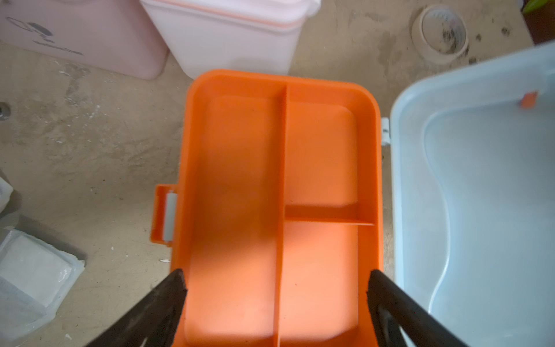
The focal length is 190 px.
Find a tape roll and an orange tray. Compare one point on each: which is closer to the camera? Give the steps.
Tape roll: at (440, 38), depth ≈ 33.6 cm
Orange tray: at (276, 245), depth ≈ 16.5 cm
Compare the depths: 16.5 < 33.6
Answer: orange tray
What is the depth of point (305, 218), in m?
0.160
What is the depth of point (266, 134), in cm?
17.3
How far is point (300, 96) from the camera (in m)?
0.173
